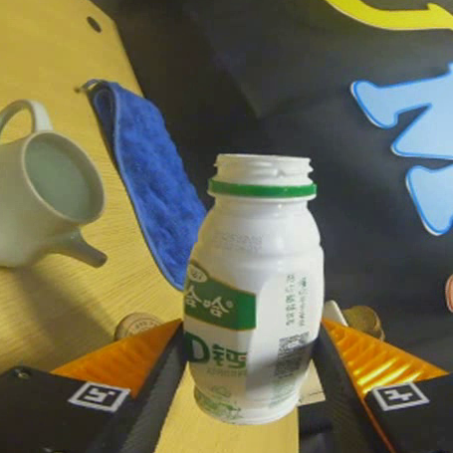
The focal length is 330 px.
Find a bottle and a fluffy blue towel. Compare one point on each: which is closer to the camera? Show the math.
Bottle: pixel (254, 273), depth ≈ 10.6 cm
Fluffy blue towel: pixel (170, 210), depth ≈ 43.2 cm
Comparison: 10.6 < 43.2
Answer: bottle
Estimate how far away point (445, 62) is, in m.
0.477
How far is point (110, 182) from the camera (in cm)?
34.3
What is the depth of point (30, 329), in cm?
16.7
